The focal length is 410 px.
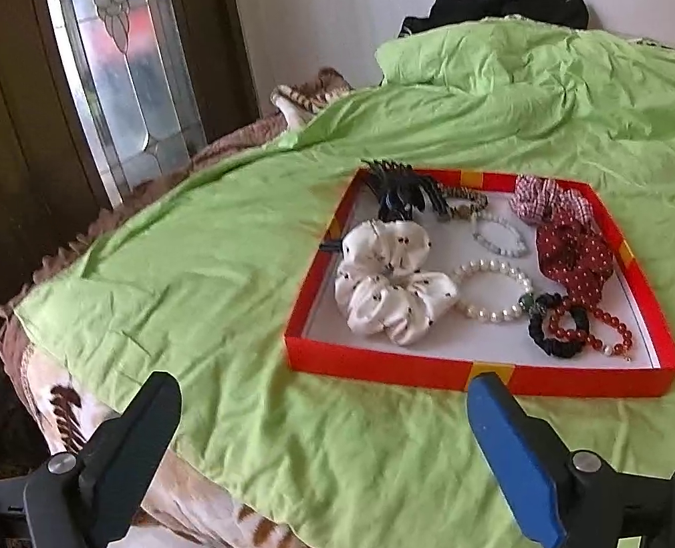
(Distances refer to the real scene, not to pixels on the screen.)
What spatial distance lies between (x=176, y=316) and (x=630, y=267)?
1.256 feet

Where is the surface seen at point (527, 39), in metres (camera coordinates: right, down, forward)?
(0.359, -0.435, 0.616)

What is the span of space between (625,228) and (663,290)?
0.104 metres

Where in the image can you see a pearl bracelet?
(496, 289)

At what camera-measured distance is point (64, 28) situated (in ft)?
2.041

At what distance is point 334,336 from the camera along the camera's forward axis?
277 mm

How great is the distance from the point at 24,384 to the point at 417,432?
1.470 ft

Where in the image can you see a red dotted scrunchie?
[573, 259]

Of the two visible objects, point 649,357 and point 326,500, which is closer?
point 326,500

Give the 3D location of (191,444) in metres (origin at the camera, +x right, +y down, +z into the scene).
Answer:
(-0.094, 0.111, 0.237)

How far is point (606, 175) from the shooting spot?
0.452 meters

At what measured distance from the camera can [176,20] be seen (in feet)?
2.876

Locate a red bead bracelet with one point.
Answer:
(590,330)

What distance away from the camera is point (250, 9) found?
3.464 feet

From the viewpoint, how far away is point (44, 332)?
1.160 feet

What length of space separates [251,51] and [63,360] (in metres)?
1.121

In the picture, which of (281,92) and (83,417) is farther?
(281,92)

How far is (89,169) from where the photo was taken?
0.789 m

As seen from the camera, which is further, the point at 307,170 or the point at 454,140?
the point at 454,140

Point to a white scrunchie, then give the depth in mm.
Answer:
[389,279], 293 mm

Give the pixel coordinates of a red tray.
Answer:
(470, 374)

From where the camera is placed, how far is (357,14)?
96.8cm

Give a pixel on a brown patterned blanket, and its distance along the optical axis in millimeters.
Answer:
[93, 410], 295 millimeters
